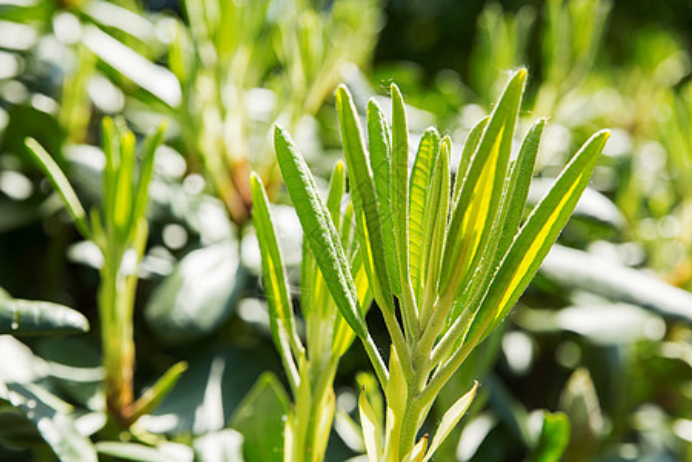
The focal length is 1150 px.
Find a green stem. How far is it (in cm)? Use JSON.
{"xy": [375, 359], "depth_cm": 30.5}
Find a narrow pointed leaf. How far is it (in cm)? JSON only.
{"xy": [363, 197], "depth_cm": 29.5}
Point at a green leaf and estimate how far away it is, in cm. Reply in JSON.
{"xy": [482, 191], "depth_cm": 28.6}
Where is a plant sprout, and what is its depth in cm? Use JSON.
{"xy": [119, 257], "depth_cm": 38.4}
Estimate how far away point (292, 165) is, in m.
0.291
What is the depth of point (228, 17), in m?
0.492
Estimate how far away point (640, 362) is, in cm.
51.1
